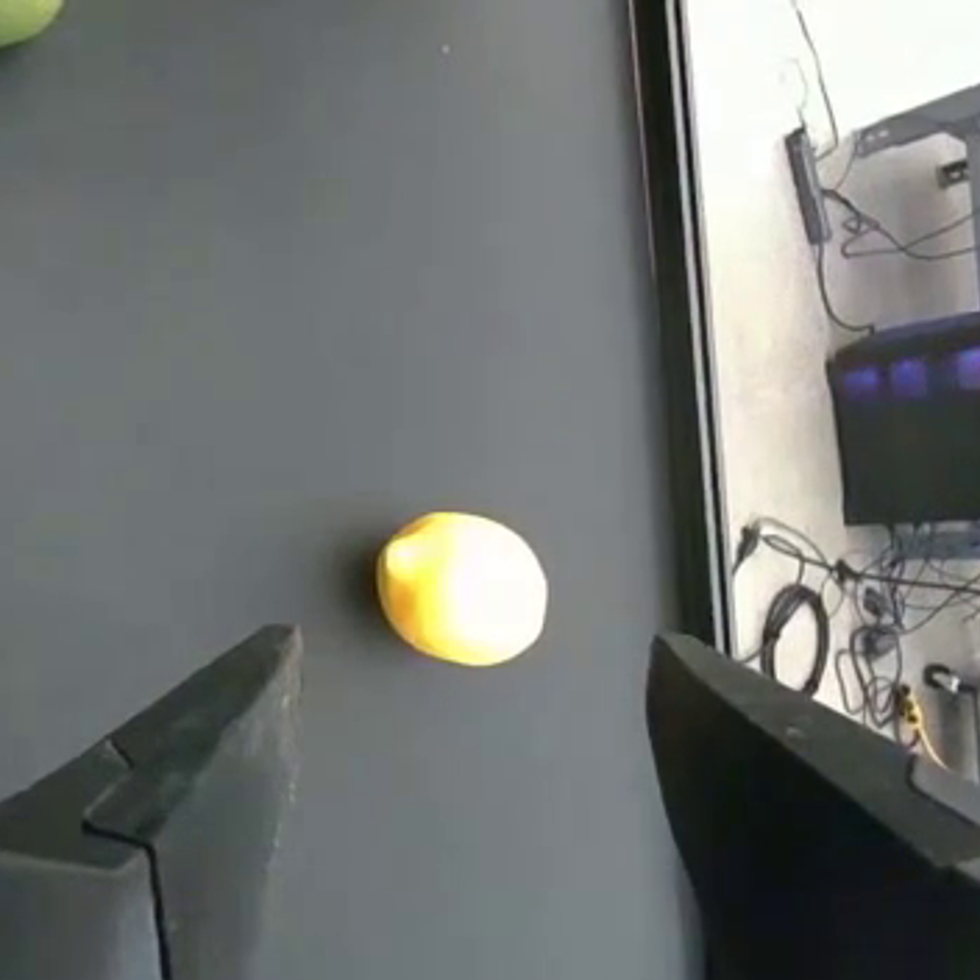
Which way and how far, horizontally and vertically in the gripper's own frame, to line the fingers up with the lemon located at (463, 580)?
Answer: 10 millimetres right / 75 millimetres down
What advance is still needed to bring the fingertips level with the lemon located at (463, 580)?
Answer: 182 millimetres
